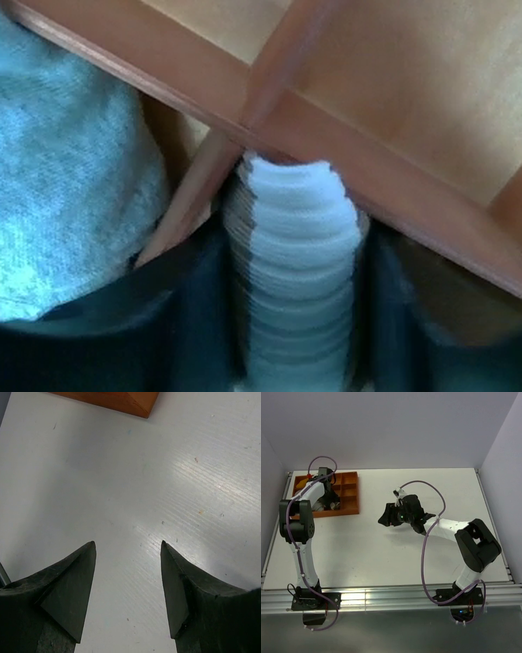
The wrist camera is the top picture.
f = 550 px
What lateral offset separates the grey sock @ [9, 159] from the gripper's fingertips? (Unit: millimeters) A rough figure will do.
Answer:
left by 54 mm
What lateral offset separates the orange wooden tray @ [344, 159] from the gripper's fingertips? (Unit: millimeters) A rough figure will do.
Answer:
right by 10 mm
